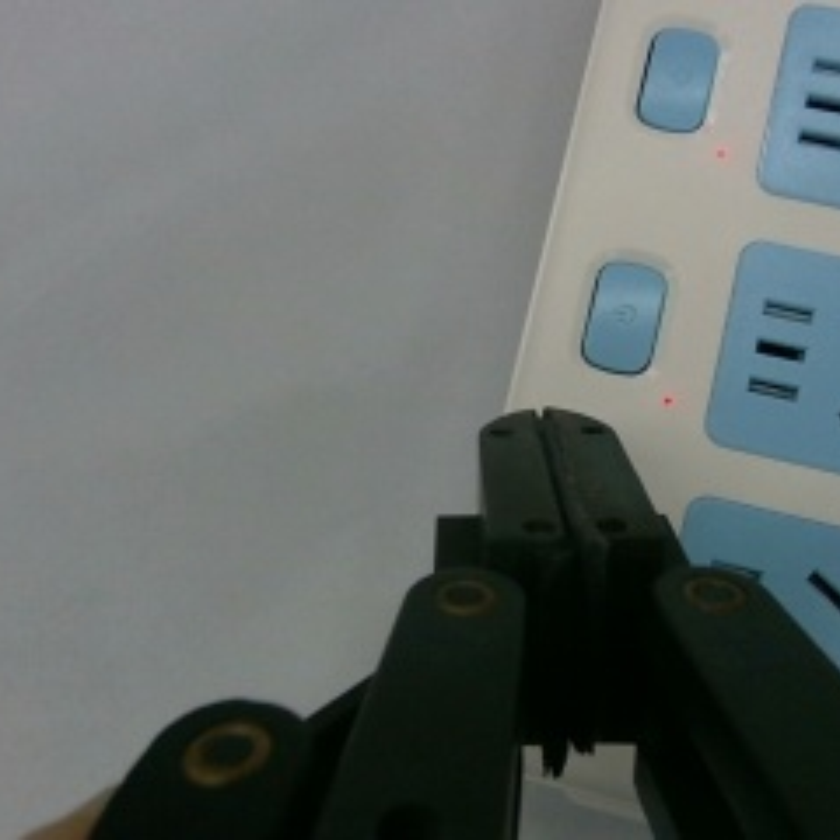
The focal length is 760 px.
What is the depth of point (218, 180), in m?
0.165
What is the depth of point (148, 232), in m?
0.165
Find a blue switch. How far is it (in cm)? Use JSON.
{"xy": [684, 50], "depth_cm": 12.7}
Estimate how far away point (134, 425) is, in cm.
16.0
